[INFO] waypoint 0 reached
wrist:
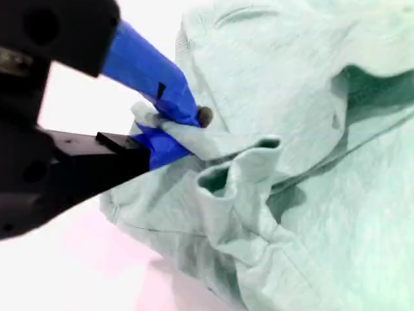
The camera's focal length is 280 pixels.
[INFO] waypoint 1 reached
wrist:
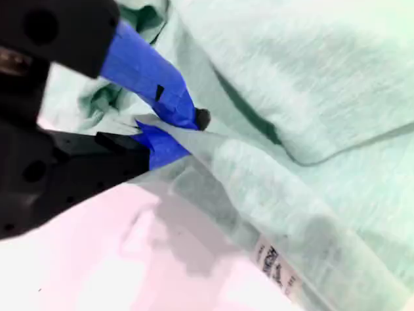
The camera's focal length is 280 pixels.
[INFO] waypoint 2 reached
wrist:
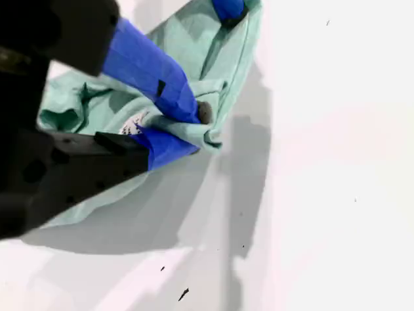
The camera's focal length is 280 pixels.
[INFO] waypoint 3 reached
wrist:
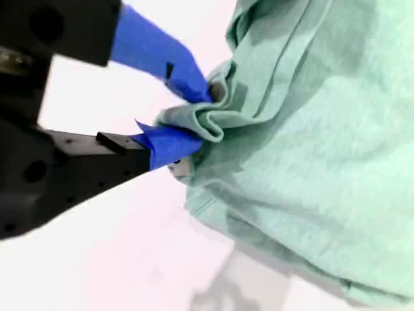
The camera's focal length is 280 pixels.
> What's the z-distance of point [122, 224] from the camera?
Approx. 0.215 m
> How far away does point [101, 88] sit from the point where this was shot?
Approx. 0.290 m
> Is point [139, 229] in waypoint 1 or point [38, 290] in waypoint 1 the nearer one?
Point [139, 229] in waypoint 1
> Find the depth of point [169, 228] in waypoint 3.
Approx. 0.187 m
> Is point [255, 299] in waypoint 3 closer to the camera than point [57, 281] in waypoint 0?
Yes
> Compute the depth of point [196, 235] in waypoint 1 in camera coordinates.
Approx. 0.135 m
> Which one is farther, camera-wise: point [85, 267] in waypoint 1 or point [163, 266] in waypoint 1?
Point [85, 267] in waypoint 1
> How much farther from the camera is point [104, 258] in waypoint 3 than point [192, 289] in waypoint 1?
0.080 m
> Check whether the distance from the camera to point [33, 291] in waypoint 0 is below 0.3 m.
Yes
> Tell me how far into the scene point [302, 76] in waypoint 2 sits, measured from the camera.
Approx. 0.162 m
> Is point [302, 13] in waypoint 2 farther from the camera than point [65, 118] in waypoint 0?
No
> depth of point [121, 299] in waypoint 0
Approx. 0.139 m
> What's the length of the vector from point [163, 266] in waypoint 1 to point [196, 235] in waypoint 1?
Approx. 0.028 m
